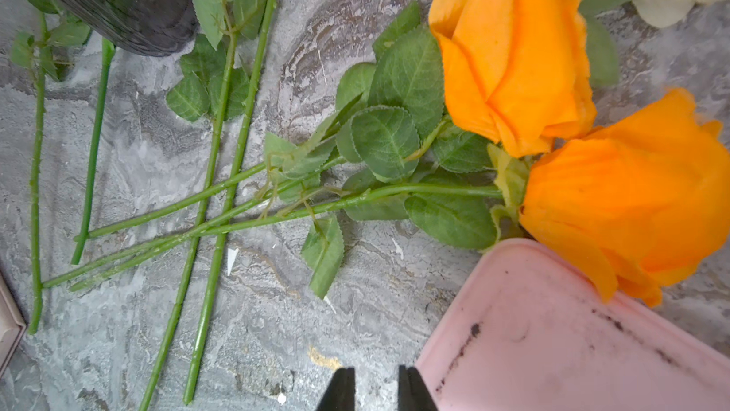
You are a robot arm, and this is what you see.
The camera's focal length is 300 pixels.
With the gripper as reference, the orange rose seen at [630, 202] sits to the right.
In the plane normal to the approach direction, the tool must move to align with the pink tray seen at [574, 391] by 75 millimeters right and 21 millimeters down.
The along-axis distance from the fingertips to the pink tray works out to 12 millimeters.
